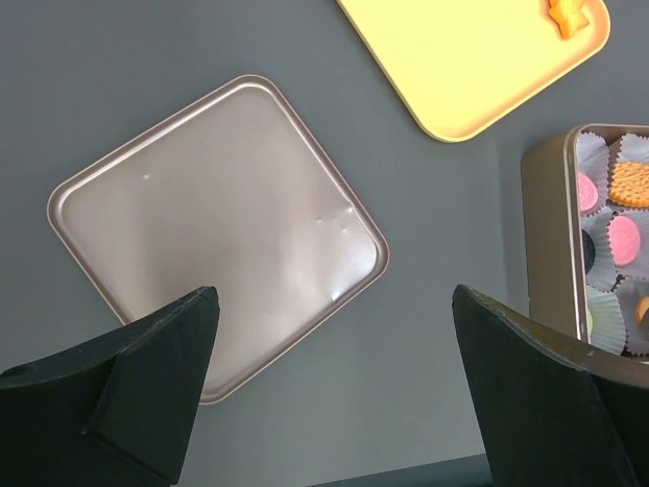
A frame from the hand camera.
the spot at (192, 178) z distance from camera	30.5 centimeters
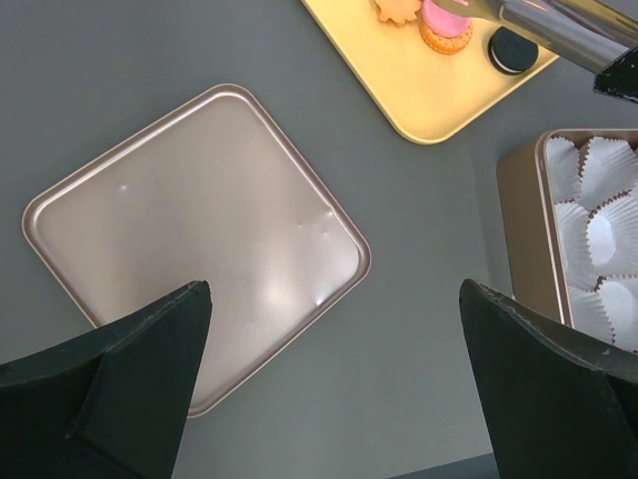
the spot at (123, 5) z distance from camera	33.3 centimeters
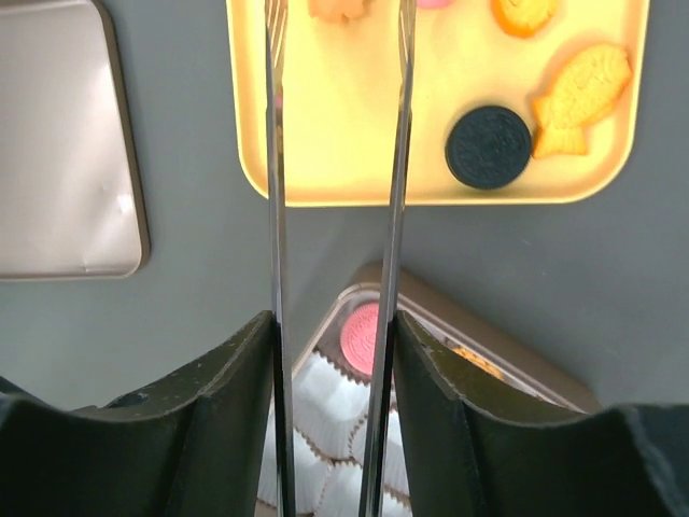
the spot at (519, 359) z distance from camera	24.8 centimeters
